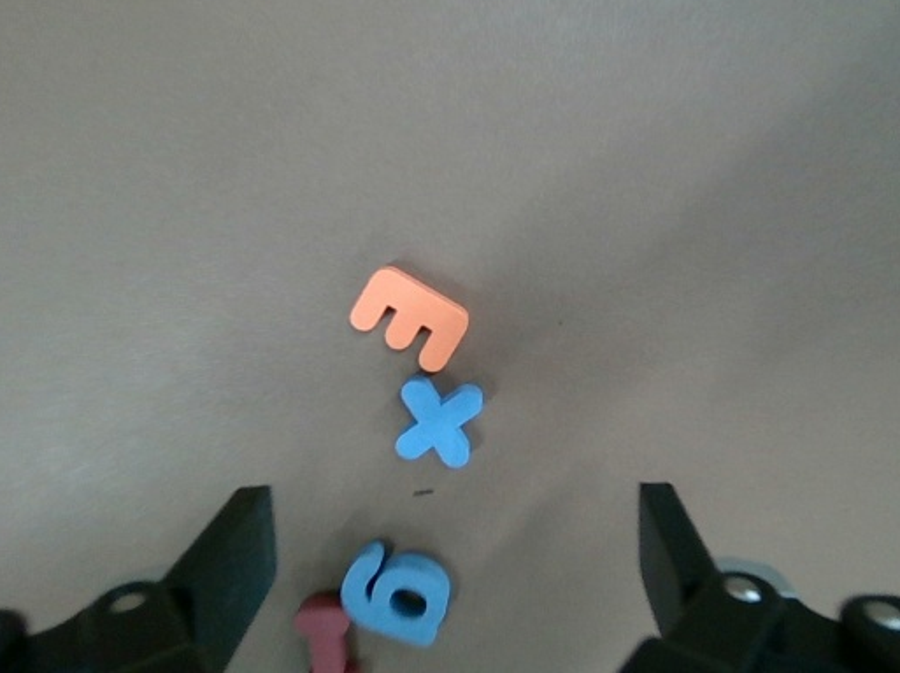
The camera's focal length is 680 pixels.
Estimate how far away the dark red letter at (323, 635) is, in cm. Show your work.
True size ≈ 1.4 cm
Edges: (306, 639), (348, 630)
Size in pixels = sqrt((348 - 306)^2 + (639 - 630)^2) = 43 px
Depth = focal length * true size / size in pixels = 680 * 1.4 / 43 = 22.1 cm
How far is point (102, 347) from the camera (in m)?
0.207
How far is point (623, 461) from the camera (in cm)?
21.1
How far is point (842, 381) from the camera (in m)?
0.208
